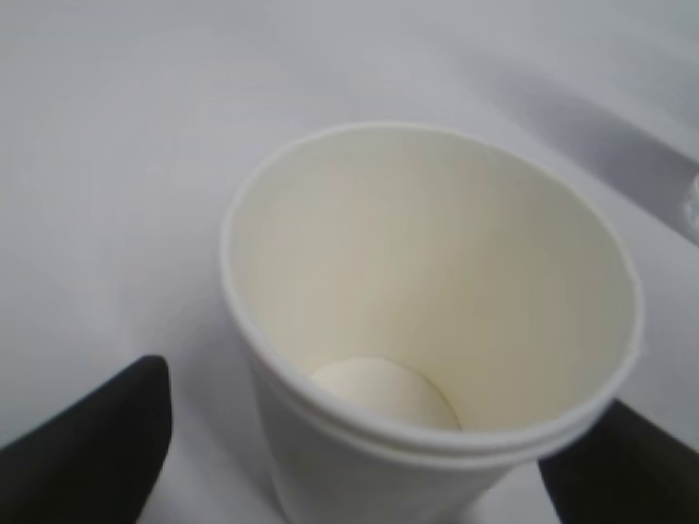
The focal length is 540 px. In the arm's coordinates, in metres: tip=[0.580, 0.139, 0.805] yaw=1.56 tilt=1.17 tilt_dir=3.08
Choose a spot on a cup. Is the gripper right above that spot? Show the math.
Cup: at (411, 248)
Spot straight below the gripper: (339, 461)
Offset right in the image ≈ 0.012 m
Offset up in the image ≈ 0.033 m
Image right, in the arm's axes = (cos(yaw), sin(yaw)) = (cos(1.56), sin(1.56)) = (0.011, 1.000)
Image up, in the arm's axes = (-sin(yaw), cos(yaw)) = (-1.000, 0.011)
Move = offset right · image right + offset up · image up = 0.012 · (0.011, 1.000) + 0.033 · (-1.000, 0.011) = (-0.033, 0.012) m
Target = tip + move = (0.580, 0.139) + (-0.033, 0.012) = (0.547, 0.151) m
Length of the move = √((-0.033)² + 0.012²) = 0.035 m
Lined up (within 0.02 m)? 0.035 ≥ 0.02, so no
